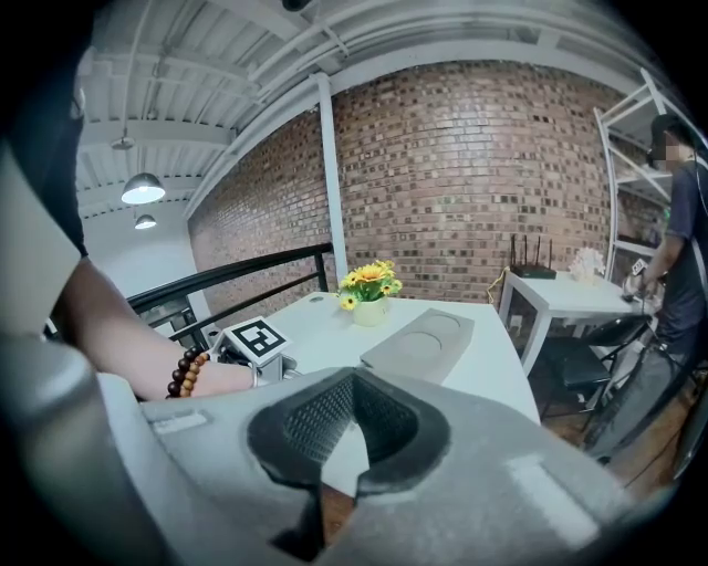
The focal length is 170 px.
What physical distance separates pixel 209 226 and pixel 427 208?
3.904 metres

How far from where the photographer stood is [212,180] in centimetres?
219.8

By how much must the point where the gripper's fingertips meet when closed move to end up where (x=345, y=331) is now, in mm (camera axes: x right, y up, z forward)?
(-21, -86, 373)

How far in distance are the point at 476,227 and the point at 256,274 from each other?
2.629 metres

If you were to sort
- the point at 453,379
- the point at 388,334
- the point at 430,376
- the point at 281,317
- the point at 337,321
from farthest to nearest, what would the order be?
1. the point at 281,317
2. the point at 337,321
3. the point at 388,334
4. the point at 453,379
5. the point at 430,376

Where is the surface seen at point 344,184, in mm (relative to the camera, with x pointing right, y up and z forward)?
(-87, 816, 1246)

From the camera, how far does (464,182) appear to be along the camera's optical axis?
87.8 cm

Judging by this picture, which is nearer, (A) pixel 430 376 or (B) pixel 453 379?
(A) pixel 430 376

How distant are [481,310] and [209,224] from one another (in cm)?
425.6

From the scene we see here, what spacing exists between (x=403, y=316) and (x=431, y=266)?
78.5 centimetres

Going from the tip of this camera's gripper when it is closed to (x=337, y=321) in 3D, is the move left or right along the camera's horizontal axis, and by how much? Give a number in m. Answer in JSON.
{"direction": "left", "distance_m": 0.050}

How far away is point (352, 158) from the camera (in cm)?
114.6

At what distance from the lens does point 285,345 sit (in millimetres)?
199

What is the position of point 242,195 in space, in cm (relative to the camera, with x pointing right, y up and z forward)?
(-154.9, 122.4, 189.2)

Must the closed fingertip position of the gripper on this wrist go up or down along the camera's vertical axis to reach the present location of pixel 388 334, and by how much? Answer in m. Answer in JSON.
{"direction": "down", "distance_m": 0.084}

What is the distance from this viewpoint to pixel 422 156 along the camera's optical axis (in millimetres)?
937

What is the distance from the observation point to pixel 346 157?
1.160 m

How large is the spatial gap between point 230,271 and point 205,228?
3592 millimetres

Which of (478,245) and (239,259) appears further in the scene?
(239,259)

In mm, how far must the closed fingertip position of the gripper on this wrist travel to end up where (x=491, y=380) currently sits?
328

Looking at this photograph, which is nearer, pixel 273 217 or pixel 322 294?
pixel 322 294

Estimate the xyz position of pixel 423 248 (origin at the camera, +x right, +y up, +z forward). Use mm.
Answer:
(488, 257, 1141)

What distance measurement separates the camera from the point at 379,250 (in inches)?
51.02

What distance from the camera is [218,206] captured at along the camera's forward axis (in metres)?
2.310

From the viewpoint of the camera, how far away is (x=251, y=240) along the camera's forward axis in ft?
6.771

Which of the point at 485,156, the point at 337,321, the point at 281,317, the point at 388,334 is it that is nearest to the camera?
the point at 388,334

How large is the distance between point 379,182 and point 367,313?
107.0 cm
